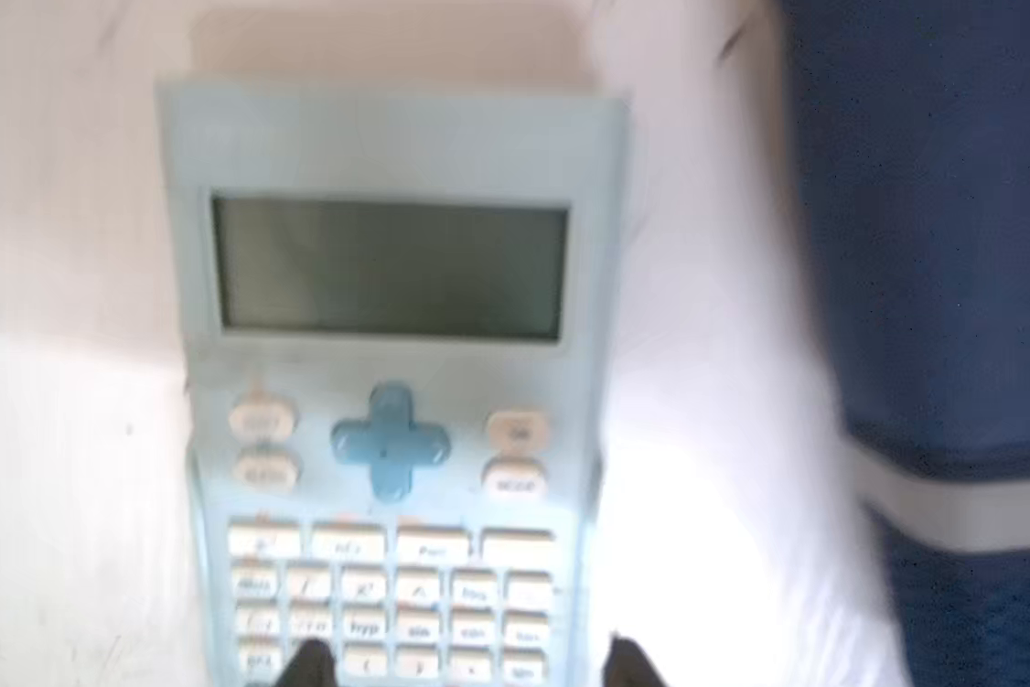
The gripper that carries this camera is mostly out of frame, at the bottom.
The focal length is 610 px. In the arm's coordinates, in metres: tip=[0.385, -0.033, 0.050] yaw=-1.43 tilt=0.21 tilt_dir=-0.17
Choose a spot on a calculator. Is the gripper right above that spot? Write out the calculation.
Calculator: at (398, 230)
Going straight down, the gripper lands at: (466, 579)
Error right in the picture ≈ -0.011 m
Error up in the picture ≈ 0.061 m
Picture right, in the arm's axes = (cos(yaw), sin(yaw)) = (cos(-1.43), sin(-1.43)) = (0.140, -0.990)
Picture up, in the arm's axes = (-sin(yaw), cos(yaw)) = (0.990, 0.140)
Move = error right · picture right + error up · picture up = -0.011 · (0.140, -0.990) + 0.061 · (0.990, 0.140) = (0.059, 0.019) m
New position = tip + move = (0.385, -0.033) + (0.059, 0.019) = (0.444, -0.014) m
Length of the move = √(0.059² + 0.019²) = 0.062 m
Lined up (within 0.02 m)? 0.062 ≥ 0.02, so no
